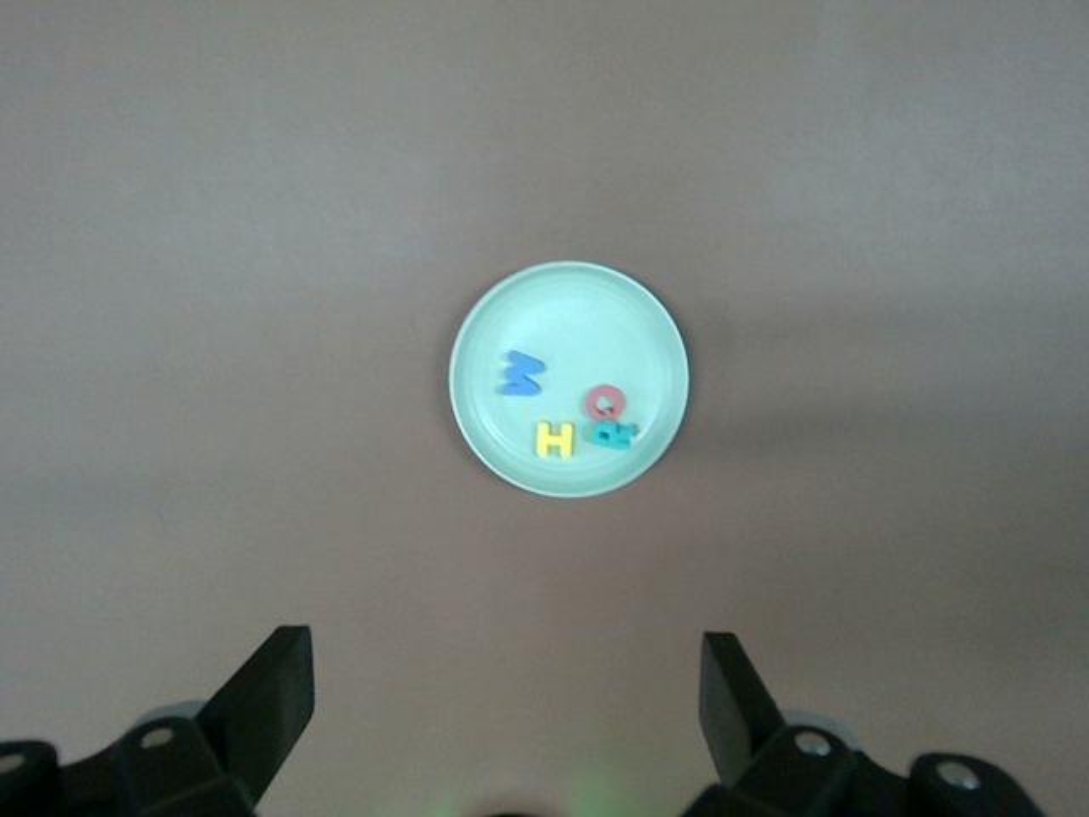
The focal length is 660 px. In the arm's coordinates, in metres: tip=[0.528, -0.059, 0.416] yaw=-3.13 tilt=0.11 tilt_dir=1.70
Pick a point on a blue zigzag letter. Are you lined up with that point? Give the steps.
Blue zigzag letter: at (523, 365)
Going straight down, the gripper lands at: (532, 394)
Gap right in the picture ~ -0.007 m
Gap up in the picture ~ 0.026 m
Picture right, in the arm's axes = (cos(yaw), sin(yaw)) = (cos(-3.13), sin(-3.13)) = (-1.000, -0.012)
Picture up, in the arm's axes = (-sin(yaw), cos(yaw)) = (0.012, -1.000)
Move = gap right * picture right + gap up * picture up = -0.007 * (-1.000, -0.012) + 0.026 * (0.012, -1.000) = (0.007, -0.026) m
Goal = tip + move = (0.528, -0.059) + (0.007, -0.026) = (0.535, -0.085) m
Length of the move = sqrt(0.007**2 + (-0.026)**2) = 0.027 m
Lined up (within 0.02 m)? 0.027 >= 0.02, so no
